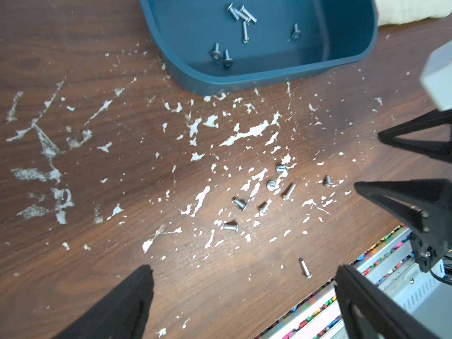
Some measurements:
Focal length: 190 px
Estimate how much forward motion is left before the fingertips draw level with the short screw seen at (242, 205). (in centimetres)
11.5 cm

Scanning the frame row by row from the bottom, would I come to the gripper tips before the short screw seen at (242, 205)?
Yes

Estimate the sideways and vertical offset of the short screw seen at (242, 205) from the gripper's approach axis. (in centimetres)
Right by 0.1 cm and down by 4.8 cm

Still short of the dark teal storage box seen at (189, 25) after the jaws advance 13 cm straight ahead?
Yes

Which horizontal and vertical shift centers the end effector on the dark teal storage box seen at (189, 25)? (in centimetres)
Left by 5.6 cm and up by 12.3 cm

